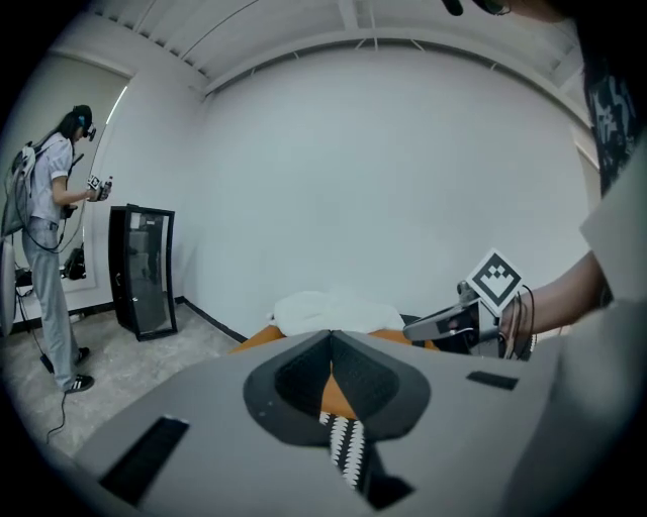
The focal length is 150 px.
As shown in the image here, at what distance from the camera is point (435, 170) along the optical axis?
24.81 inches

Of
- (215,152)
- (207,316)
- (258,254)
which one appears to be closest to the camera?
(258,254)

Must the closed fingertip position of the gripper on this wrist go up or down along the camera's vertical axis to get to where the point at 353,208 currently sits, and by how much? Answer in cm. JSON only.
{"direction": "up", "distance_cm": 31.4}

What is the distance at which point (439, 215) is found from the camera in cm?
64.8

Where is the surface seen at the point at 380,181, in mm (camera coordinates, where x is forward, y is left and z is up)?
(723, -285, 401)

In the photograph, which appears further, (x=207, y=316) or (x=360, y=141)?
(x=207, y=316)

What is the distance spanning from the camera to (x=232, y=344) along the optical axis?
1074 millimetres

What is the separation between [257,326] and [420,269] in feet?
3.772

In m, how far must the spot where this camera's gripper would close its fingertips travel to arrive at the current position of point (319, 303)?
0.612

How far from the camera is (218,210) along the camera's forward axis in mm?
1092

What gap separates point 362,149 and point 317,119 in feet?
1.301

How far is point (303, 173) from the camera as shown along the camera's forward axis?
0.845m

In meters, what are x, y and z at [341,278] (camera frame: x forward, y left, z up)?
(0.821, -0.083, -0.111)

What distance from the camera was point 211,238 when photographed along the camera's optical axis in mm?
1140

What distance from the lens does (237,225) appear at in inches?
40.65

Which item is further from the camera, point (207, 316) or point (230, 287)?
point (207, 316)

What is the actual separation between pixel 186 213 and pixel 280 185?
126.9cm

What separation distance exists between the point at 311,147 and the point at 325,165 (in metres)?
0.162

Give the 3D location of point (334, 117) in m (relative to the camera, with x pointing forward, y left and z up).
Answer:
(0.761, -0.051, 0.885)

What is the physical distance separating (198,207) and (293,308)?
1402mm

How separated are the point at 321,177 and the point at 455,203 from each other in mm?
732

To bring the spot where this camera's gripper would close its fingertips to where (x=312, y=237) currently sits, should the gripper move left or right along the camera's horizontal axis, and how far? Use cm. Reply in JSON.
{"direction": "left", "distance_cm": 8.2}

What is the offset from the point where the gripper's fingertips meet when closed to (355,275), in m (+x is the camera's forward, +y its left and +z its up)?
(0.687, -0.148, -0.038)

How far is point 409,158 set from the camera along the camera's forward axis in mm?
664

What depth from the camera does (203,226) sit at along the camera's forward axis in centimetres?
117.2

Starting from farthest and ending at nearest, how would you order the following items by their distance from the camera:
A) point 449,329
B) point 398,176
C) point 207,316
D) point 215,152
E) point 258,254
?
point 207,316 → point 215,152 → point 258,254 → point 398,176 → point 449,329

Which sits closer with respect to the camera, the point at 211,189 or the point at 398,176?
the point at 398,176
